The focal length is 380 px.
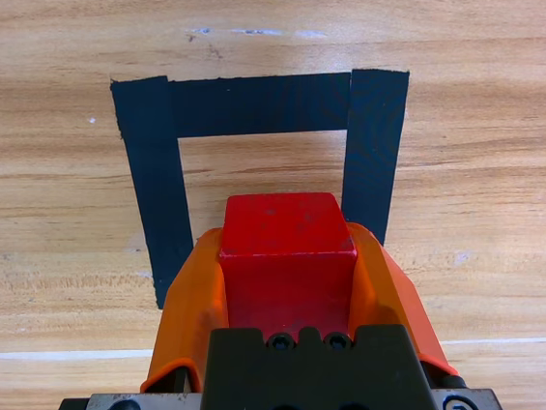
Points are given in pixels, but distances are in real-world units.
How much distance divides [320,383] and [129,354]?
0.506 feet

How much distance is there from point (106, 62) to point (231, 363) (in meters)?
0.107

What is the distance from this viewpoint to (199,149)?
0.466 feet

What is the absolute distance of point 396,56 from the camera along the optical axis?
130mm

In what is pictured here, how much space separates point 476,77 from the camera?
0.439 ft

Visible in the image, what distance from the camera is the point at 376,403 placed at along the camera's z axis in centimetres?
6.4

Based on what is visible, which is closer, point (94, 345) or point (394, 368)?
point (394, 368)

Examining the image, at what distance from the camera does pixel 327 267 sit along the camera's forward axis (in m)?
0.115

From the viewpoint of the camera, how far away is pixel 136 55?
12.7cm

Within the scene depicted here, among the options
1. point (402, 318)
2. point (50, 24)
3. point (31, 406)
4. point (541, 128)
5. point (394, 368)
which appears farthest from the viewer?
point (31, 406)

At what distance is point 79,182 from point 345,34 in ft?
0.366

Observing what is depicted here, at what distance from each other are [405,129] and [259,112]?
54mm

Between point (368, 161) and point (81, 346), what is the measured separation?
0.165m

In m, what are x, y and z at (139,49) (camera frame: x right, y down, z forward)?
(-0.044, -0.051, 0.126)

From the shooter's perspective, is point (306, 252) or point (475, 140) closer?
point (306, 252)

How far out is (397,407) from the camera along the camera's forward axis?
6.4 cm

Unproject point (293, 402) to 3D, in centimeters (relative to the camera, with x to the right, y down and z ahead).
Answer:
(0.4, 3.4, 6.4)

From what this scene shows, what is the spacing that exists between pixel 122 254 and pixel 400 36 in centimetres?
13.7

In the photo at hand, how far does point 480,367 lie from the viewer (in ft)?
0.665

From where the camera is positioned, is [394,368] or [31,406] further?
[31,406]

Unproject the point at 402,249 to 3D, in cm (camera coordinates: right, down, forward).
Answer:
(5.6, 2.0, 16.6)

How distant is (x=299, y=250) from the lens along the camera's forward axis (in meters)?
0.113

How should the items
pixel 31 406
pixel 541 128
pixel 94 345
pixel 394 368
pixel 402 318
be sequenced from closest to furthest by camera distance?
pixel 394 368 < pixel 402 318 < pixel 541 128 < pixel 94 345 < pixel 31 406
